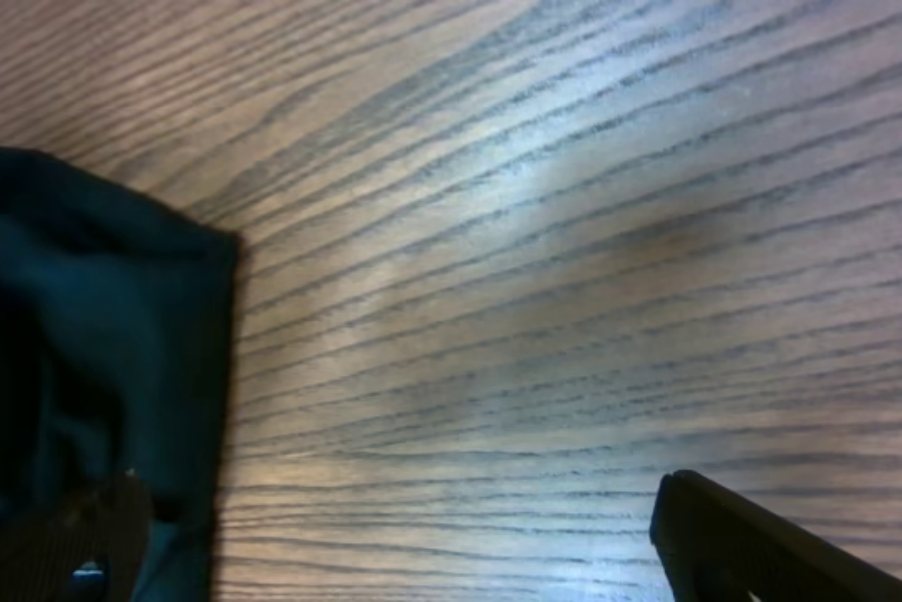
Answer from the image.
**Please report the left/right offset of the black fabric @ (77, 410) from the gripper. [cm]**
12.2 cm to the left

**What is the projected distance from the fingertips to the black fabric along the approach direction (cm)?**
approx. 9.4 cm

